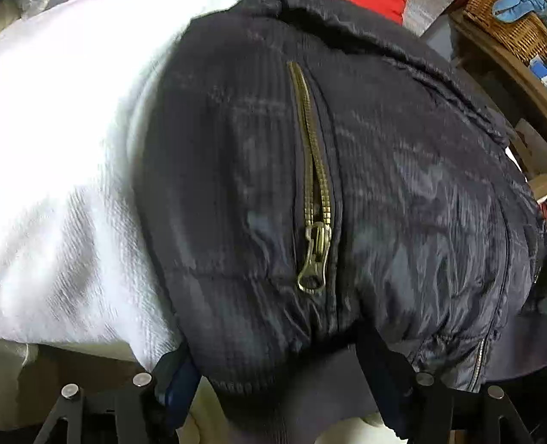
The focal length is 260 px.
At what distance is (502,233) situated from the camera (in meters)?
0.141

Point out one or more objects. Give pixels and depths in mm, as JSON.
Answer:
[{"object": "black quilted jacket", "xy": [368, 188], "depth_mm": 122}]

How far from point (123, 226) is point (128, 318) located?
0.038 meters

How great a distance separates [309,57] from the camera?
17.9cm

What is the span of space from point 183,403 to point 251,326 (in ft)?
0.129

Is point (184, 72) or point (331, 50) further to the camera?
point (331, 50)

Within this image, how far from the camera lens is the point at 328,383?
0.340ft

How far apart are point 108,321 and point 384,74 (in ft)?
0.921

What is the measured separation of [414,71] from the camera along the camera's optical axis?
0.237 m

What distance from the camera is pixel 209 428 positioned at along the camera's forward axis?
30.2cm

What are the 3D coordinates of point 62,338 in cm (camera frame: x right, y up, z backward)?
(-10.7, -5.3, -9.0)

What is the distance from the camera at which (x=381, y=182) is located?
12.6cm

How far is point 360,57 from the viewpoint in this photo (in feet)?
0.707

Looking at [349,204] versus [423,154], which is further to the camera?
[423,154]

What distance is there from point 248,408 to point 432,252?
0.127 meters

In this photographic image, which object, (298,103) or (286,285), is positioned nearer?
(286,285)

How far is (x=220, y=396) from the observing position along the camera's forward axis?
0.094 m

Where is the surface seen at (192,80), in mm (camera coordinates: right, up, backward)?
(-39, 70, -111)
